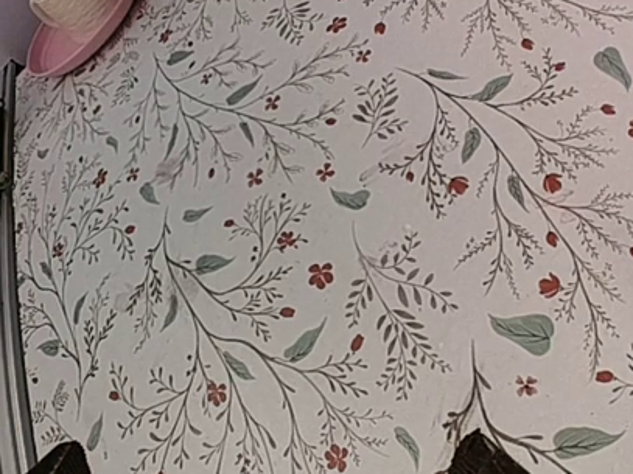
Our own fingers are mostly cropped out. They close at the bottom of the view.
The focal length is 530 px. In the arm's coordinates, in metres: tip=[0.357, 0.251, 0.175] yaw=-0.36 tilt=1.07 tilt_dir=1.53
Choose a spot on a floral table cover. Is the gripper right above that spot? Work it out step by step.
Floral table cover: at (402, 187)
Spot straight below the gripper: (454, 465)
Offset right in the image ≈ -0.008 m
Offset up in the image ≈ 0.156 m
Image right, in the arm's axes = (cos(yaw), sin(yaw)) = (cos(-0.36), sin(-0.36)) = (0.936, -0.352)
Image up, in the arm's axes = (-sin(yaw), cos(yaw)) = (0.352, 0.936)
Move = offset right × image right + offset up × image up = -0.008 × (0.936, -0.352) + 0.156 × (0.352, 0.936) = (0.047, 0.149) m
Goal = tip + move = (0.357, 0.251) + (0.047, 0.149) = (0.404, 0.400) m
Distance to move = √(0.047² + 0.149²) = 0.156 m
Lined up (within 0.02 m)? 0.156 ≥ 0.02, so no
